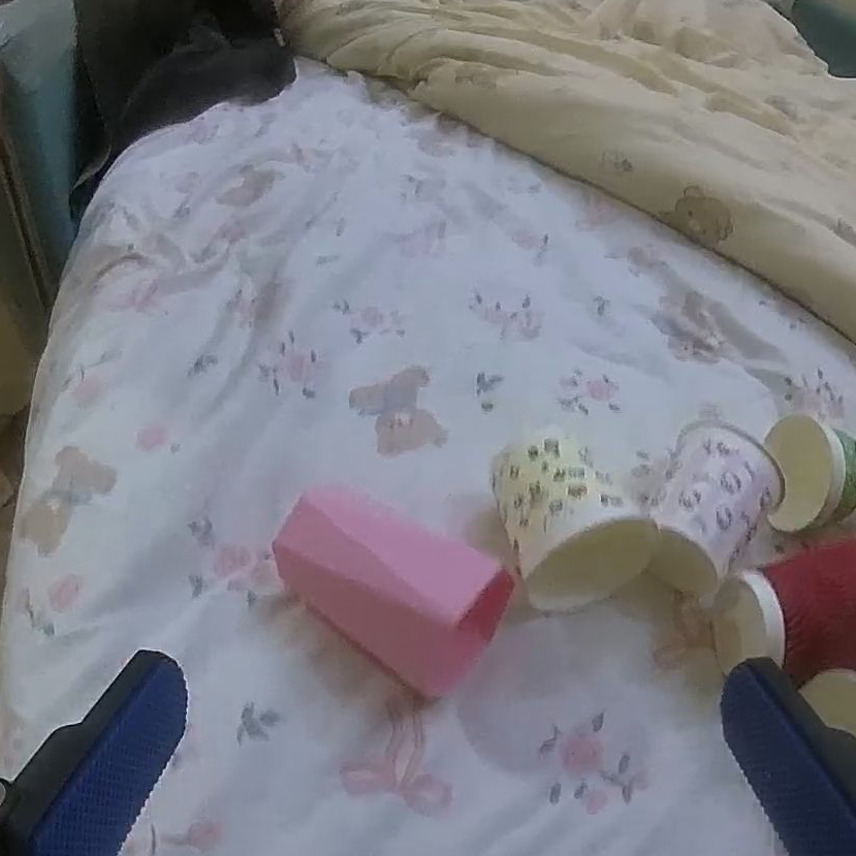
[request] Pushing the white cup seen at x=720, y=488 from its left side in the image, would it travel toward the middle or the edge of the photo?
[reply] the edge
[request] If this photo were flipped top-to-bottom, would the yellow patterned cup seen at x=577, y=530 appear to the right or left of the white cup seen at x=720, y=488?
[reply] left
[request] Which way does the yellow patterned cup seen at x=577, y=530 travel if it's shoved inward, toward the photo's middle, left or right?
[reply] left
